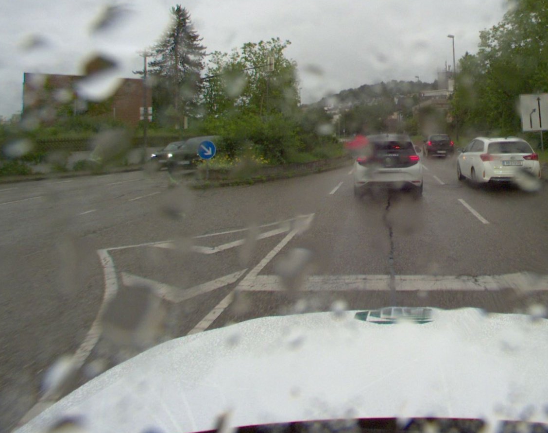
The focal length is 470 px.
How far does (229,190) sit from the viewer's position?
13902 mm

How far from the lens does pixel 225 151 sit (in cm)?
1811

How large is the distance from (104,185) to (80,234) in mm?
9494

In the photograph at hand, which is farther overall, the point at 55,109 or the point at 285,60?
the point at 285,60

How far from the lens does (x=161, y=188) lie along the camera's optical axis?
15.1 metres

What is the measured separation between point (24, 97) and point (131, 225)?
57407 millimetres

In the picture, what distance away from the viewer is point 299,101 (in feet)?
239

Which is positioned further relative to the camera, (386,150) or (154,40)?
(154,40)

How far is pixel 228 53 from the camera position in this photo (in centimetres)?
7601

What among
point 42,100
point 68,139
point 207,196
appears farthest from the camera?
point 42,100

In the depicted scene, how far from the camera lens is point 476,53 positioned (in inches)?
1256

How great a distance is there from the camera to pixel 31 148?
26742mm

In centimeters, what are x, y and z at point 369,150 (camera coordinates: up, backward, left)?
(155, -1119, -234)

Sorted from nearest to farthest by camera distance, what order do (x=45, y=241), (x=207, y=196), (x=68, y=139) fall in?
(x=45, y=241)
(x=207, y=196)
(x=68, y=139)

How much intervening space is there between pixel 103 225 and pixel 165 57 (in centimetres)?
5725

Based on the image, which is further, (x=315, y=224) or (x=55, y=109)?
(x=55, y=109)

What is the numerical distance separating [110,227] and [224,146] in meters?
9.35

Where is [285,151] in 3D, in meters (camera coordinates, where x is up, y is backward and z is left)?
(2.46, -18.19, -0.54)

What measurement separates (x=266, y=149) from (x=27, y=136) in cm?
1575

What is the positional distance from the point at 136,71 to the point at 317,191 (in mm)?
55317

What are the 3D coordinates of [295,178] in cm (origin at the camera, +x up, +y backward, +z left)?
(129, -1651, -84)

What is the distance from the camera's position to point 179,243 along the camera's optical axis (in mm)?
7371

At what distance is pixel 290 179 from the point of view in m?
16.3
